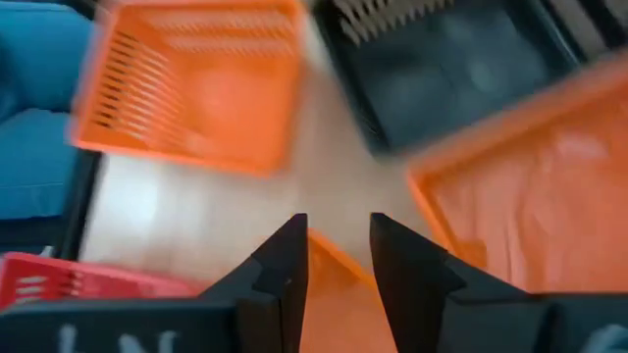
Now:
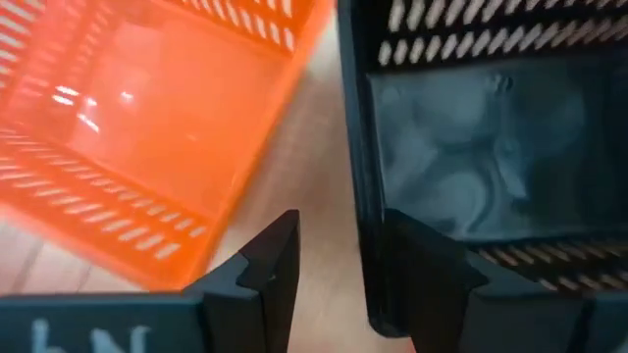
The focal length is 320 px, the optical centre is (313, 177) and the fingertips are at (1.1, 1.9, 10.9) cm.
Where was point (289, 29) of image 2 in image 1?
[287, 43]
